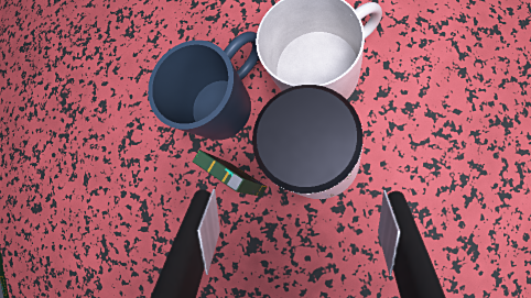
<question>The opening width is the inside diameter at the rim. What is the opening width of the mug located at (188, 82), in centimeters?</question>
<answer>6.9 centimetres</answer>
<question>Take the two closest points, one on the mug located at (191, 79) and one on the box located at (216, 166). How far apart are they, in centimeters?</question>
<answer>1.8 centimetres</answer>
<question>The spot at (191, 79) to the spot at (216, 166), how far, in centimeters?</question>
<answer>11.5 centimetres</answer>
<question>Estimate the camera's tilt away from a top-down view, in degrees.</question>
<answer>16°</answer>
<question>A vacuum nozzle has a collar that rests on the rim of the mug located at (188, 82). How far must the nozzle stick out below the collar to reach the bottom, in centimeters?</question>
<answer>7.6 centimetres</answer>
